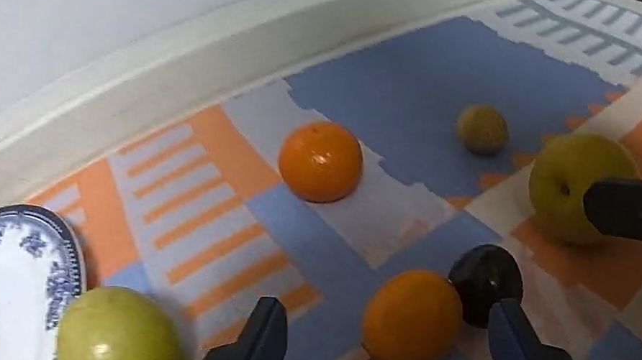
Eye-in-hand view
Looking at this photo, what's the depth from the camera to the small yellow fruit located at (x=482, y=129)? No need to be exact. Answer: 22 centimeters
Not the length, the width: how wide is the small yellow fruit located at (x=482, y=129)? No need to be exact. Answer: 3 centimeters
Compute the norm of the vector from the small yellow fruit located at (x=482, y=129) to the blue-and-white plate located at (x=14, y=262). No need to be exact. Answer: 28 centimeters
